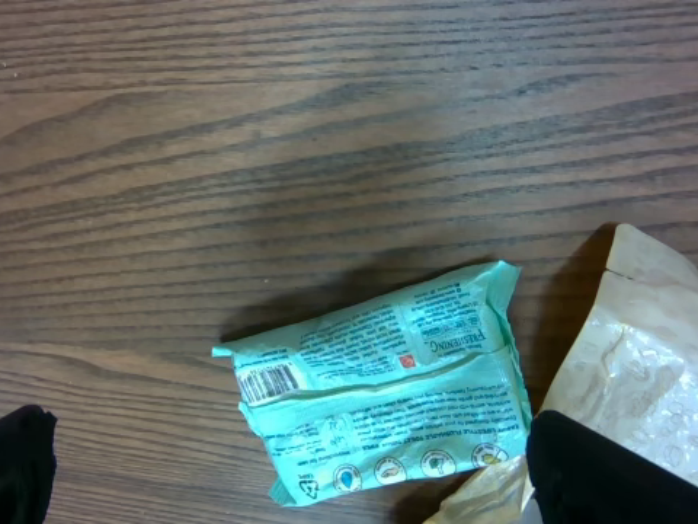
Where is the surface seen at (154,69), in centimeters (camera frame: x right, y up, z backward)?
(-8.0, 8.0, -18.7)

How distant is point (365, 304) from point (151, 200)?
4.10 inches

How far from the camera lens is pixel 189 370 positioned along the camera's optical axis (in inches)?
8.62

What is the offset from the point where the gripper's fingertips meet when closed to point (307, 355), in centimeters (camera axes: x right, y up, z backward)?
(-0.7, -0.2, -9.1)

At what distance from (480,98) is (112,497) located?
10.44 inches

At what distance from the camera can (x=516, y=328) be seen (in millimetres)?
198

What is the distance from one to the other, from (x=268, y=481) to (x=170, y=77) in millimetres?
191

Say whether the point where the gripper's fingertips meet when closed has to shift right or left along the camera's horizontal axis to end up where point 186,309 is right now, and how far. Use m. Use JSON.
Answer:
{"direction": "left", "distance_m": 0.065}

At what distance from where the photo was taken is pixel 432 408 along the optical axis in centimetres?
18.3

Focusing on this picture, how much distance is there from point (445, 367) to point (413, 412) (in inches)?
0.92

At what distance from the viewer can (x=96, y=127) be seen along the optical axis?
0.640 feet

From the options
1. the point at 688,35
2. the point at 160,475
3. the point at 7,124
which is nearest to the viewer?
the point at 688,35

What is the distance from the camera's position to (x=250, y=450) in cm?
22.6

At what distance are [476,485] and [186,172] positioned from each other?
0.596 ft

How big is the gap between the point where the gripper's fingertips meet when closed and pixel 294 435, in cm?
10.9

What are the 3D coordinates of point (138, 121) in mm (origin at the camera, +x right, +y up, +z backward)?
(-90, 60, -193)

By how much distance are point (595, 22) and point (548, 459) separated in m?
0.149

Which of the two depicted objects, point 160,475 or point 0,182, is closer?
point 0,182

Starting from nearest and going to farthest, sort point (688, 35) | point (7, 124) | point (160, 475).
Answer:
point (688, 35) → point (7, 124) → point (160, 475)

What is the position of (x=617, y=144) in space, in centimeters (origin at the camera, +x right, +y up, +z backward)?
(9.6, 4.2, -17.9)

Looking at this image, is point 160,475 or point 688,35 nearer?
point 688,35

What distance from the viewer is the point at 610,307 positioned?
0.156 meters

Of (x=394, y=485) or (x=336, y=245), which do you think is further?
(x=394, y=485)

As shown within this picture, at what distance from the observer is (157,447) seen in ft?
0.761

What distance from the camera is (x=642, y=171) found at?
180 mm

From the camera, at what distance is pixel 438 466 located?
185mm

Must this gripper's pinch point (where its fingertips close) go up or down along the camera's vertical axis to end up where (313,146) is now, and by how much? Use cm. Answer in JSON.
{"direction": "up", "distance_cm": 8.1}
